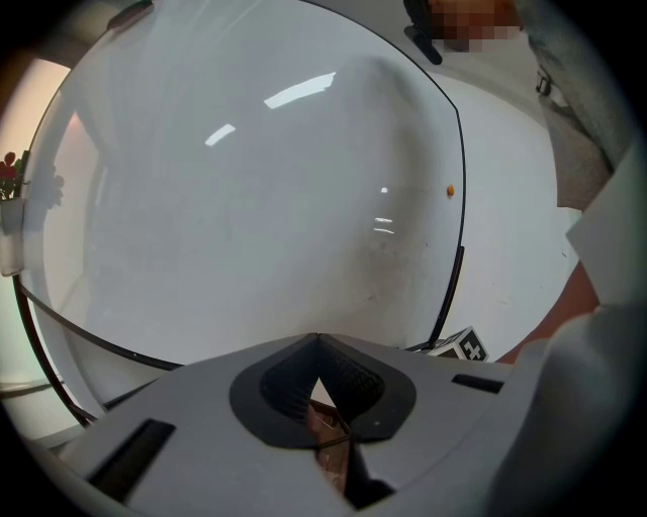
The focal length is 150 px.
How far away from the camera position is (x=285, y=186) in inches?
6.75

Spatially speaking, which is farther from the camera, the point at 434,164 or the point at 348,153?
the point at 434,164

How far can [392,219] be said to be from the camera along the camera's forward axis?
9.66 inches

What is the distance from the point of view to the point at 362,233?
8.86 inches

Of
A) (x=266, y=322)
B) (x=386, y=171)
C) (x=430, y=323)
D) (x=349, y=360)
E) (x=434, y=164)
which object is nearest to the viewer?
(x=349, y=360)

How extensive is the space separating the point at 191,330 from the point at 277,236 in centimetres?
17.1

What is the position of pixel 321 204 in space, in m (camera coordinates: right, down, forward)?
(-0.002, -0.071, 0.193)

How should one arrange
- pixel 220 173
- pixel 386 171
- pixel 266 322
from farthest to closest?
pixel 386 171, pixel 266 322, pixel 220 173

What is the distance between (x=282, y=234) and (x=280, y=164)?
0.287 feet

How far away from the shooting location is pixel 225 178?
14.4 cm

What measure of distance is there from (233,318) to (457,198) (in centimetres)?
59.2

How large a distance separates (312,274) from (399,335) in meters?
0.280

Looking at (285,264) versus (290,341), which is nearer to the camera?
(290,341)

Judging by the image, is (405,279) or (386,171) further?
(405,279)

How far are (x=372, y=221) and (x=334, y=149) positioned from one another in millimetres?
120

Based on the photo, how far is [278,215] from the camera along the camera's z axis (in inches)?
6.89

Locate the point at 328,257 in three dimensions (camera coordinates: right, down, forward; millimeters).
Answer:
(7, -1, 210)

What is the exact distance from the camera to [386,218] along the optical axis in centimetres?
23.9

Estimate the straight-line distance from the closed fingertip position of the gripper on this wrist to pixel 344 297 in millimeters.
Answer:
125

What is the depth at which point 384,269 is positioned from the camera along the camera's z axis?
0.256 m

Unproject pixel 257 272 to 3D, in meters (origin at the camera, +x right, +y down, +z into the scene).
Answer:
(-0.080, 0.017, 0.177)

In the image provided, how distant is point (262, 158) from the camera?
0.154 meters

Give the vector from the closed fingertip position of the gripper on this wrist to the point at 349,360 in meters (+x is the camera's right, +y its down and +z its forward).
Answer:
(0.006, 0.001, -0.039)

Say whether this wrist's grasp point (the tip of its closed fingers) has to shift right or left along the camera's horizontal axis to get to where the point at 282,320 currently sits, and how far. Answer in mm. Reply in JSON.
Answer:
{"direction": "left", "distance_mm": 64}

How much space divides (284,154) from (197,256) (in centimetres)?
15.9

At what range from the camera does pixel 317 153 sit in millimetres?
178

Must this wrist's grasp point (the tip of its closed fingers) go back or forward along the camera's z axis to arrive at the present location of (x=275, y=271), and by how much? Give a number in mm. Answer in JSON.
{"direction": "forward", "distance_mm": 75}
